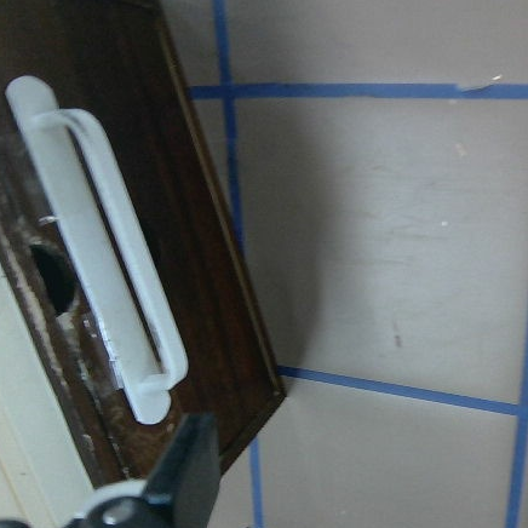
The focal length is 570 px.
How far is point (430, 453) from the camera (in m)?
0.48
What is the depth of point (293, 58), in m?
0.41
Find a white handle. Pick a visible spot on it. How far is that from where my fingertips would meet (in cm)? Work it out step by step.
Where the fingertips would meet: at (385, 425), depth ~ 15.9 cm
White handle: at (42, 122), depth ~ 29.6 cm
Ahead = object depth - fingertip depth = 29.6 - 15.9 = 13.7 cm
Right of the fingertips ~ -17.0 cm
Down from the fingertips ~ -12.5 cm
Total distance = sqrt(ahead**2 + right**2 + down**2) = sqrt(13.7**2 + (-17.0)**2 + (-12.5)**2) = 25.2 cm
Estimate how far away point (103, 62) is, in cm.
36.2
